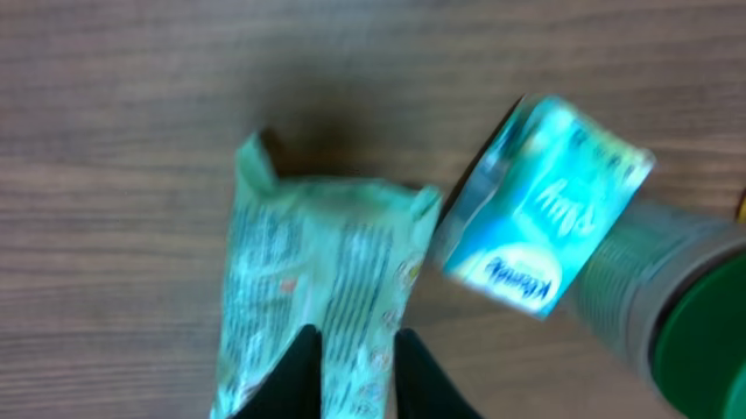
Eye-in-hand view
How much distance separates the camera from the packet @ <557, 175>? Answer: approximately 13.1 centimetres
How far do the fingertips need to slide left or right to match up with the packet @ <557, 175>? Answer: 6.5 centimetres to the right
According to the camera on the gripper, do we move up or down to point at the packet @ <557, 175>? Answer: up
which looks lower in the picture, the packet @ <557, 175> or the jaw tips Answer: the jaw tips
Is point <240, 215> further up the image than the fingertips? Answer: yes
